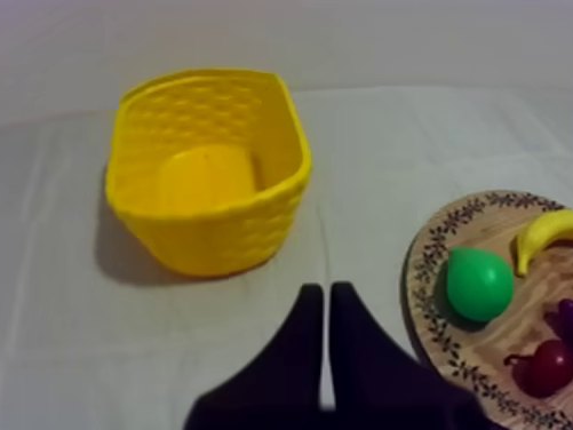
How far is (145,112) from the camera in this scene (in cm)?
50.2

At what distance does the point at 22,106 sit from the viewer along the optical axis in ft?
2.015

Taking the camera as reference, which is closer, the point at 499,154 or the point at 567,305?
the point at 567,305

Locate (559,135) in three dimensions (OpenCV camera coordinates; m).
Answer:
(0.469, -0.140, 0.649)

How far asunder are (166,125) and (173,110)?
2.1 centimetres

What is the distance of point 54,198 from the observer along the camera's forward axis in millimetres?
526

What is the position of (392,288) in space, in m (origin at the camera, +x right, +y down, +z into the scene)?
(0.108, 0.076, 0.440)

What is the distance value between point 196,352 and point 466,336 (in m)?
0.256

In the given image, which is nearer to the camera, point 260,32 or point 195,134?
point 195,134

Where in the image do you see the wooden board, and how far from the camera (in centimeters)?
(427, 263), 44.9 centimeters

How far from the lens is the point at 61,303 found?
1.378ft

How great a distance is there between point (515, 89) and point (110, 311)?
773 millimetres

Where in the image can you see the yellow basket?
(212,246)

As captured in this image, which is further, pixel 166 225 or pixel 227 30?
pixel 227 30

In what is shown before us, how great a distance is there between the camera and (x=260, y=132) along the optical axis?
1.796 feet

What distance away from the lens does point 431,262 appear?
44.9cm

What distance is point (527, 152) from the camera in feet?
2.010

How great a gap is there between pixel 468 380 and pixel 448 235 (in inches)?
7.00

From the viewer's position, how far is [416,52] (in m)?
0.675
